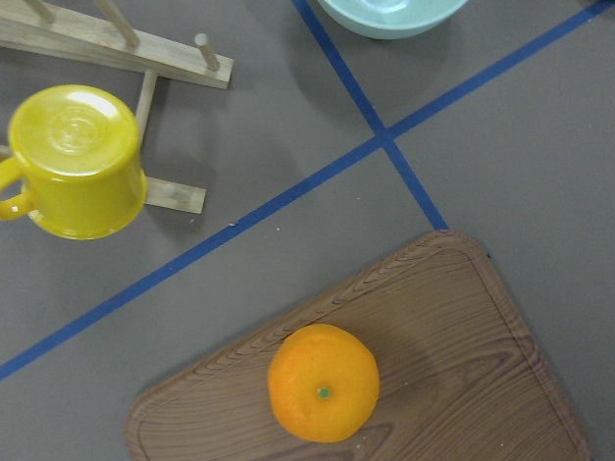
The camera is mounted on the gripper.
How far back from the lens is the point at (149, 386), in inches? I'd estimate 13.6 in.
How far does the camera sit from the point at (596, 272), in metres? Roughly 0.353 m from the viewpoint.
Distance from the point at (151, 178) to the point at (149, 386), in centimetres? ~15.8 cm
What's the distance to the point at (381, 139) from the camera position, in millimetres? Approximately 357 mm.
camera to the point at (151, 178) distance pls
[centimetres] I'd estimate 32.7 cm.
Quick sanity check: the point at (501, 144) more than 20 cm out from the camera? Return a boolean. True
